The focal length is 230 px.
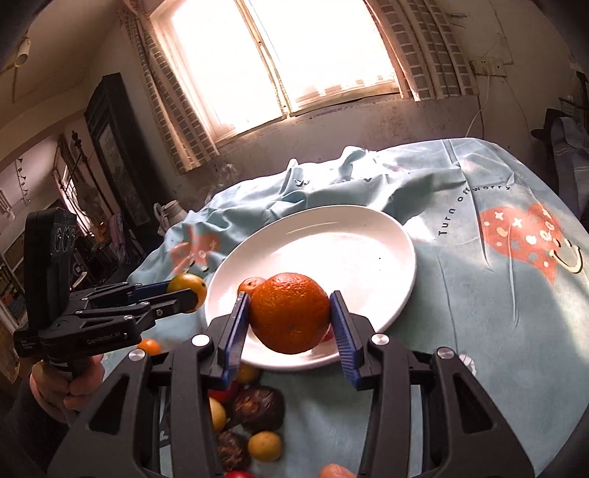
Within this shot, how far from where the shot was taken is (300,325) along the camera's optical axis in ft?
0.34

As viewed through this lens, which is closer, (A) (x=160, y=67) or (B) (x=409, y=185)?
(B) (x=409, y=185)

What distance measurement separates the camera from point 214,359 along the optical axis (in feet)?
0.23

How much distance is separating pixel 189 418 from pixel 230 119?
1280 mm

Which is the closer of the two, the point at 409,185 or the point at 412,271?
the point at 412,271

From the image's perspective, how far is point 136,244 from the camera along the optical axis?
1738 mm

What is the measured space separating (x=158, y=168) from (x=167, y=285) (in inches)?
64.26

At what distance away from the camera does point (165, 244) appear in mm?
474

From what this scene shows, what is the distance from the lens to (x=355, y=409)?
13.5cm

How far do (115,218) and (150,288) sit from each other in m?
2.03

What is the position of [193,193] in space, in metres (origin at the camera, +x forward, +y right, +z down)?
(1.476, -0.695, -0.326)

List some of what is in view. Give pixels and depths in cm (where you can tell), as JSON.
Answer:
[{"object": "bright window", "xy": [280, 55]}, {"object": "deep orange tangerine", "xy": [290, 313], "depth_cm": 10.4}]

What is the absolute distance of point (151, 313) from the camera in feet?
0.45

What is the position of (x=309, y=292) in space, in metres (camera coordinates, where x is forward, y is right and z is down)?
(0.110, 0.009, 0.026)

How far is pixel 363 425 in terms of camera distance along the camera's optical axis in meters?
0.12

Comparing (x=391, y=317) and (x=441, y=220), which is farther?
(x=441, y=220)

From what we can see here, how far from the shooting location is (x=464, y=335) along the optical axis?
0.14 m

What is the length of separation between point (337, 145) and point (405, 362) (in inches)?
42.33
